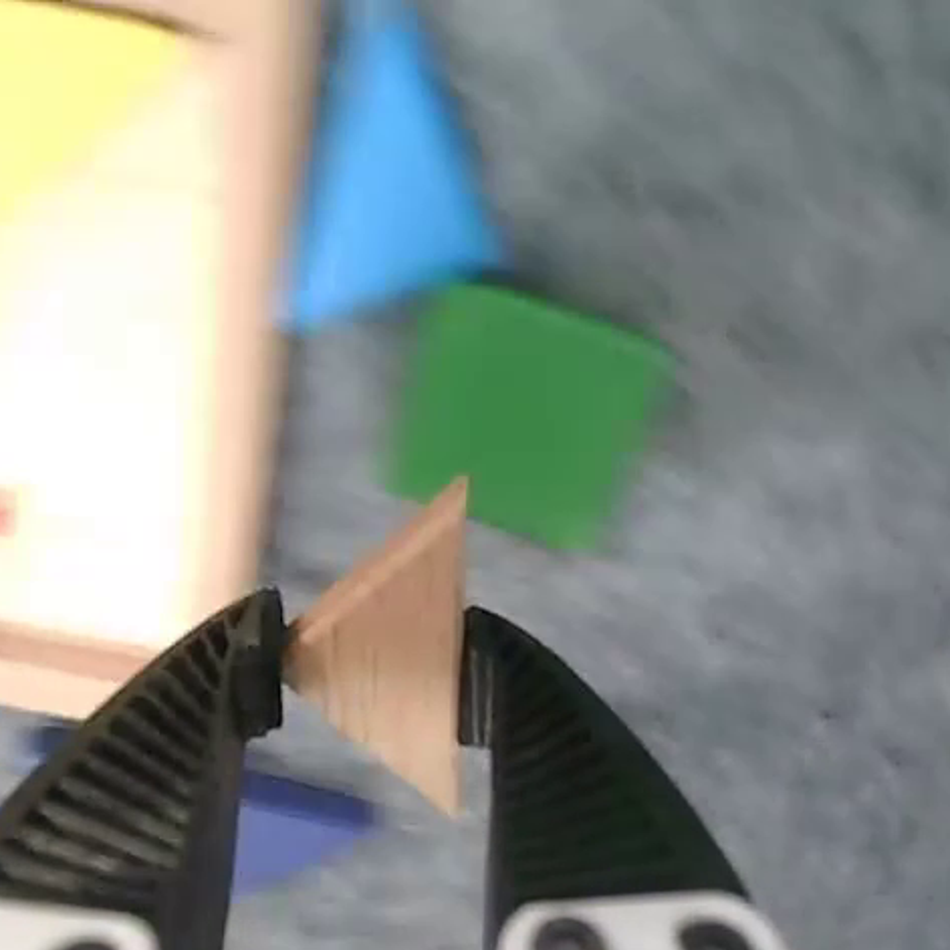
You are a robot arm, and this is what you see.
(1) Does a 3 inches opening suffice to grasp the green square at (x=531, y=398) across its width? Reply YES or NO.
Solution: YES
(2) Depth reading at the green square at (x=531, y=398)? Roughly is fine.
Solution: The green square at (x=531, y=398) sits 5 inches from the camera.
